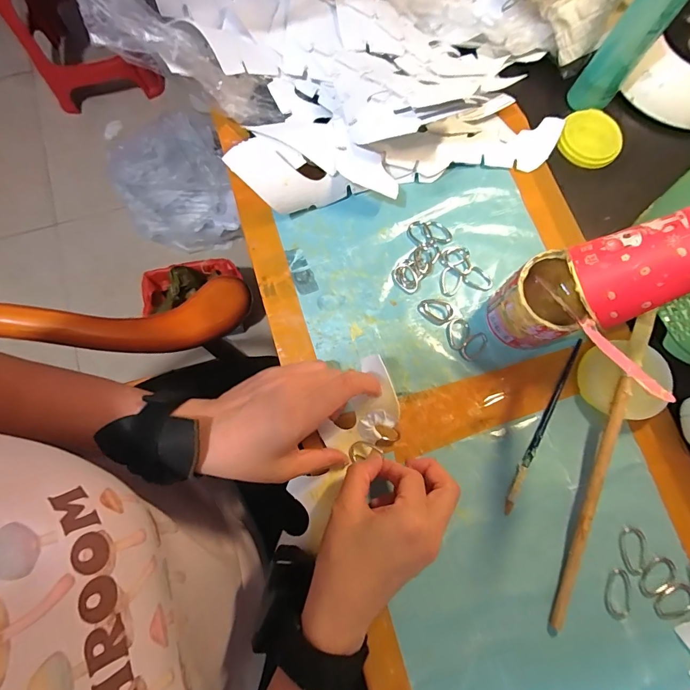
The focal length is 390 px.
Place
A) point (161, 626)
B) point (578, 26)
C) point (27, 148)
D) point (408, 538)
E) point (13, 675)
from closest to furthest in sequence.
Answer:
point (13, 675), point (161, 626), point (408, 538), point (578, 26), point (27, 148)

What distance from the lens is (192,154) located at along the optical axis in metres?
1.042

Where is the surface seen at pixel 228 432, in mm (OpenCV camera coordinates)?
(-82, 62, 273)

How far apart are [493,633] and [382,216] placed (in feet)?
1.224

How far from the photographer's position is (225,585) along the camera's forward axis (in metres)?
0.327

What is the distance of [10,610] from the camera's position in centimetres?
16.7

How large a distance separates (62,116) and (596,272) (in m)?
1.626

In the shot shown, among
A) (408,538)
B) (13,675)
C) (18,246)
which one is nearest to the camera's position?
(13,675)

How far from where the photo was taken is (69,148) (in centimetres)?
128.1

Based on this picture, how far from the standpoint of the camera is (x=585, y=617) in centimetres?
30.7

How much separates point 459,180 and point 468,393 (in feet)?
0.703

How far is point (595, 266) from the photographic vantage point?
0.866 feet

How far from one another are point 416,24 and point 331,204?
21.6cm

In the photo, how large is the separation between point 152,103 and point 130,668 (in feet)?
5.089

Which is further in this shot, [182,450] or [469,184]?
[469,184]

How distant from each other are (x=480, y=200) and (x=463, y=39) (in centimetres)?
17.8

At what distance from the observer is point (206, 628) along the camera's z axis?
28.3cm

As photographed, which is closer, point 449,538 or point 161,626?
point 161,626

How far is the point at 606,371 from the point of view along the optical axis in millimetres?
327

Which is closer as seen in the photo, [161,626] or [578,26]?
[161,626]

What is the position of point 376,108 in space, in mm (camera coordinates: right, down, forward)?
(28, -210, 343)

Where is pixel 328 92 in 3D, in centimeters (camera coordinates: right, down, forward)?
(-1.6, -25.4, 39.0)

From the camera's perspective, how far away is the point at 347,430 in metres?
0.331
